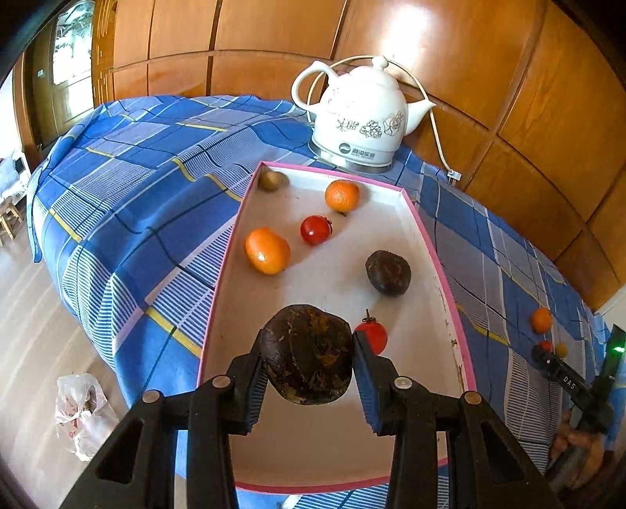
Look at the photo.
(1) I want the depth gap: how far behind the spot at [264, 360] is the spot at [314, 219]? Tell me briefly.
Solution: 0.128 m behind.
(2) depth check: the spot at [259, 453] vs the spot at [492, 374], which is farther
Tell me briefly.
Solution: The spot at [492, 374] lies farther out.
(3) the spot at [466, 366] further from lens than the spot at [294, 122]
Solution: No
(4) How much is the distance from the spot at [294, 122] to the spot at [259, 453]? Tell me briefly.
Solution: The distance is about 0.509 m.
